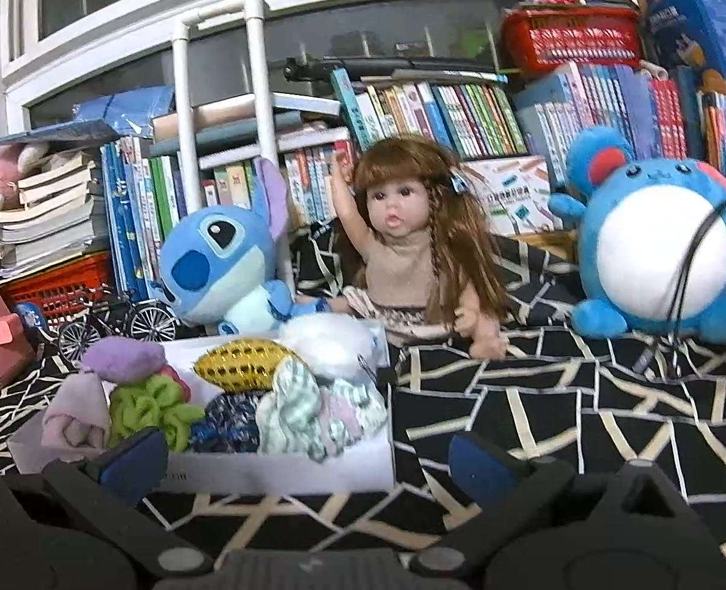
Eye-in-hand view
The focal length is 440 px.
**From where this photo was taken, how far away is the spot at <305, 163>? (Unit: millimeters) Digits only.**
565

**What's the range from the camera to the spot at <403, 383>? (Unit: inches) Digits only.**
15.0

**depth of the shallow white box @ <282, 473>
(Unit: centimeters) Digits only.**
24.5

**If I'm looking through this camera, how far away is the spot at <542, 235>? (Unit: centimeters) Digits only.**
53.3

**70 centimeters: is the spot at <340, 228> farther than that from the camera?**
no

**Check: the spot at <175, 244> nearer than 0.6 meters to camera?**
yes

